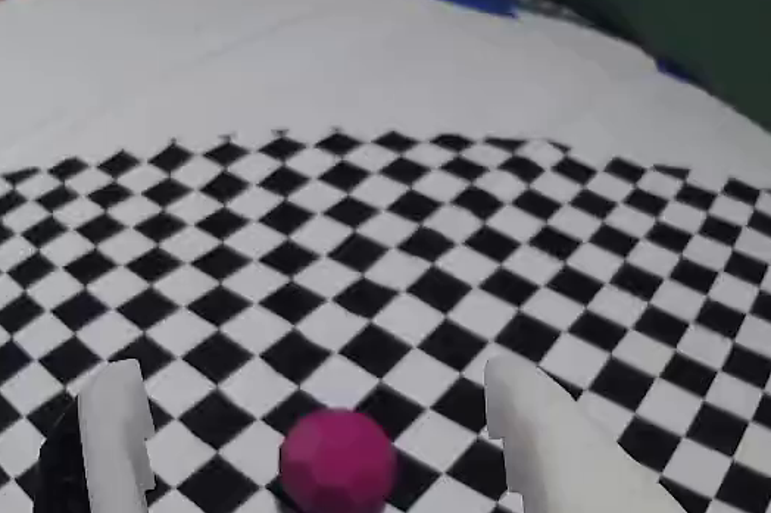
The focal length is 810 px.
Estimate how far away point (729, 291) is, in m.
0.32
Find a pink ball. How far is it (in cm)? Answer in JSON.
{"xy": [337, 466], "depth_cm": 21.1}
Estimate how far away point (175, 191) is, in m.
0.36
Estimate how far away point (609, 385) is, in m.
0.28
